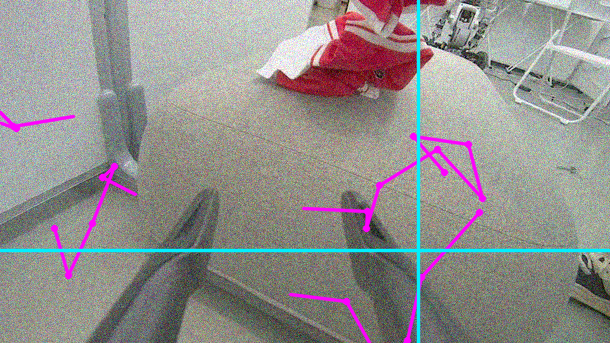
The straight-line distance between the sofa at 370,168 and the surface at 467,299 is 0.160 meters.
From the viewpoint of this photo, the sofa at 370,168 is 0.330 meters away.
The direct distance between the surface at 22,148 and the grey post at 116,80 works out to 0.214 meters.
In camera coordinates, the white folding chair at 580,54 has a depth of 2.086 meters.
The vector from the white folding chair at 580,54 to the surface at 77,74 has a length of 2.740 meters.
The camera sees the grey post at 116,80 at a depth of 0.575 meters.
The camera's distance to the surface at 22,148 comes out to 0.444 meters.
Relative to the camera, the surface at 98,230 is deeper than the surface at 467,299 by 0.245 meters.
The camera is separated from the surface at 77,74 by 0.494 meters.
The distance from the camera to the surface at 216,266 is 0.416 meters.
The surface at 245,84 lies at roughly 0.409 meters from the camera.
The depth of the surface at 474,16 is 2.761 meters.
